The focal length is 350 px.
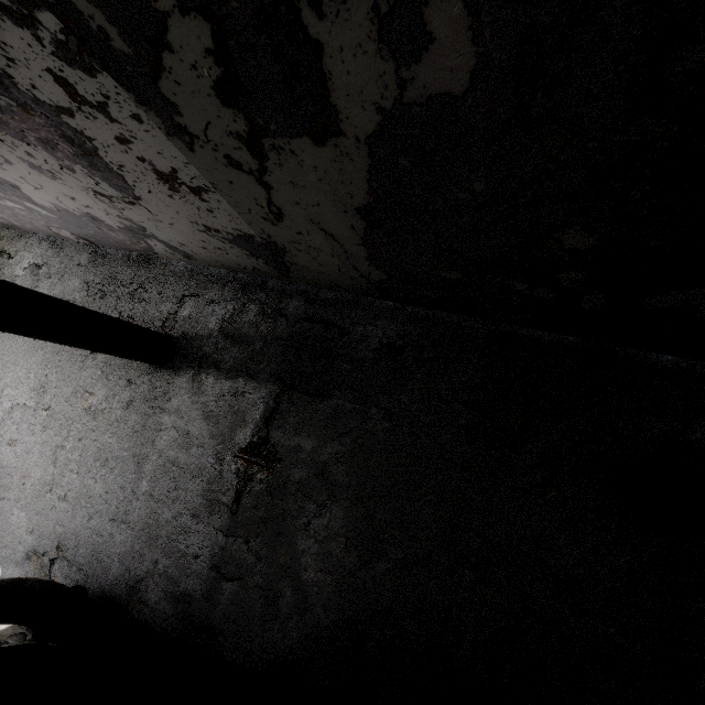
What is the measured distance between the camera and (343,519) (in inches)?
205

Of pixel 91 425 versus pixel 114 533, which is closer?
pixel 114 533

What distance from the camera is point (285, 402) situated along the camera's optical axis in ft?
19.0

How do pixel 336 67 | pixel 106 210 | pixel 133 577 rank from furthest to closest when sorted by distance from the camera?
pixel 133 577 → pixel 106 210 → pixel 336 67

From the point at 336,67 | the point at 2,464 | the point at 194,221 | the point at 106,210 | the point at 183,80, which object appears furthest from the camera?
the point at 2,464

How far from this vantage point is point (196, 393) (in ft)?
20.2

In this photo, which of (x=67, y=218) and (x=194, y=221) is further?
(x=67, y=218)

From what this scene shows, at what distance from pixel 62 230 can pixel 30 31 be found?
603 centimetres

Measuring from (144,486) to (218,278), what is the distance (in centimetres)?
386

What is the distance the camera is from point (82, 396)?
6.70 meters

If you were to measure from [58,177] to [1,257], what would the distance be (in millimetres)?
5438

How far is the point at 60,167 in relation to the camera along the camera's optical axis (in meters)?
4.18

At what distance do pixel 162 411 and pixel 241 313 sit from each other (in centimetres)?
223

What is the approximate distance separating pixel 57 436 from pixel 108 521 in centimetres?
198

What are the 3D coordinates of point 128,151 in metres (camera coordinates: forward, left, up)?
(3.39, 2.16, 1.94)

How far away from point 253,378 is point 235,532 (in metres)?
2.44

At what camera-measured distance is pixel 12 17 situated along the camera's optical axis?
220 centimetres

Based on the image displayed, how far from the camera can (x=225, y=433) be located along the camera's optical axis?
5906mm

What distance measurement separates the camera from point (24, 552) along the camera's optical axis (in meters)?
6.30

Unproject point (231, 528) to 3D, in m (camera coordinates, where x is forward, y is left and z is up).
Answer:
(5.56, 1.90, -2.77)

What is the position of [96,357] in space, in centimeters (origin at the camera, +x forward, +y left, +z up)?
(681, 495, -10)

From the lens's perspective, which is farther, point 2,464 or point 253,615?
point 2,464

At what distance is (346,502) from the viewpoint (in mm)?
5258
